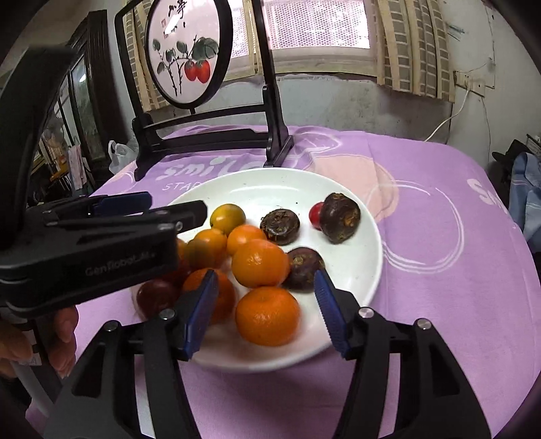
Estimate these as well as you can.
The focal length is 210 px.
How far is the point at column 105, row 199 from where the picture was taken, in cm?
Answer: 12.6 centimetres
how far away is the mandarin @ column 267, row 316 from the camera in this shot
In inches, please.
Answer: 4.8 inches
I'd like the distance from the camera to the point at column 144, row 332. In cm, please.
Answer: 6.1 centimetres
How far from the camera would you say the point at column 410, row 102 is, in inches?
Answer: 24.8 inches
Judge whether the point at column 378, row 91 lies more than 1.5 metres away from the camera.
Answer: no
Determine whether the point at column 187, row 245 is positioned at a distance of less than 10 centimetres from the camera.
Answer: no
